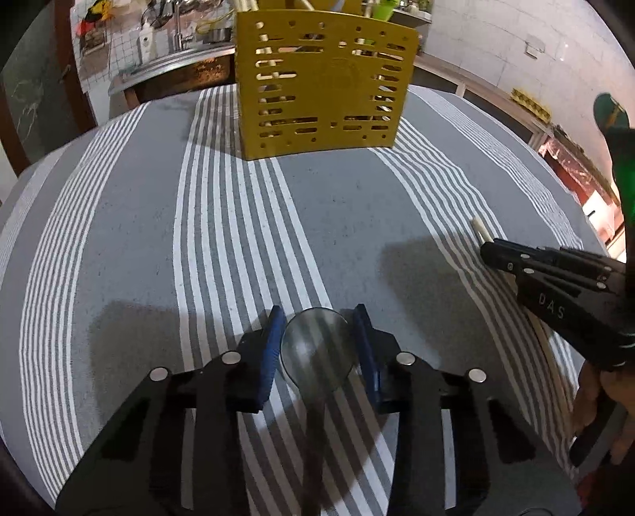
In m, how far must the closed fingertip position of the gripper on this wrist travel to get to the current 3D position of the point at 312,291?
0.014

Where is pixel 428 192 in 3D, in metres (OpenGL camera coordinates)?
(0.095, 0.051, -0.189)

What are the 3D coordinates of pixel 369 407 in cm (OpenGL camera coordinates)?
(2.5, -7.4, -9.8)

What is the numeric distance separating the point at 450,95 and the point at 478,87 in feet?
2.891

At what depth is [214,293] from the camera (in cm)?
12.6

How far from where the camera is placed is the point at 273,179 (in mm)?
181

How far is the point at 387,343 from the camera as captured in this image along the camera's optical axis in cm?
9.0

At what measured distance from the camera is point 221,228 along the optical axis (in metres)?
0.150

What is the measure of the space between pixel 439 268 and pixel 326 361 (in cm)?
9.4

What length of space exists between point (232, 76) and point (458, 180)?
3.570ft

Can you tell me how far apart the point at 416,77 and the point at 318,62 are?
147.4cm

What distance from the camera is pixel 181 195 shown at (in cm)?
16.5

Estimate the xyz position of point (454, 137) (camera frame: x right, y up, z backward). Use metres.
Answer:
(0.184, 0.155, -0.264)

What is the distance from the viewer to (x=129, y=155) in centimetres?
19.3

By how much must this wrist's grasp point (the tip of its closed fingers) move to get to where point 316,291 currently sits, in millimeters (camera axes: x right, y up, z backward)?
(0, 14, -1)

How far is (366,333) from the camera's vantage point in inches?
3.82

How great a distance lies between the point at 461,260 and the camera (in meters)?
0.151

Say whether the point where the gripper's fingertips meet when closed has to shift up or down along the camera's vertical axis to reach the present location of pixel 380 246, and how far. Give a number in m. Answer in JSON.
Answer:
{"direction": "up", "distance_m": 0.039}

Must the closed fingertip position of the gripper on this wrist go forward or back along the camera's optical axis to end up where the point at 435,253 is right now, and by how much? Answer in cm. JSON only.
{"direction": "forward", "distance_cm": 2.2}

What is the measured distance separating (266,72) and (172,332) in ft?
0.592

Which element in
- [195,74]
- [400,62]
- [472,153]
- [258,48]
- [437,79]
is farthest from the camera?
[437,79]

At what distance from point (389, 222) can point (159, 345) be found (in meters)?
0.163

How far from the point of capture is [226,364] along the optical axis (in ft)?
0.241

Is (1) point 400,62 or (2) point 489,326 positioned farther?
(1) point 400,62

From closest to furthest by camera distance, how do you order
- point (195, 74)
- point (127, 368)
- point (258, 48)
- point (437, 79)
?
point (127, 368) < point (258, 48) < point (195, 74) < point (437, 79)

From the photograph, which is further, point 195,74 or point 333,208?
point 195,74

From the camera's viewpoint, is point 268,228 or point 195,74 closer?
point 268,228
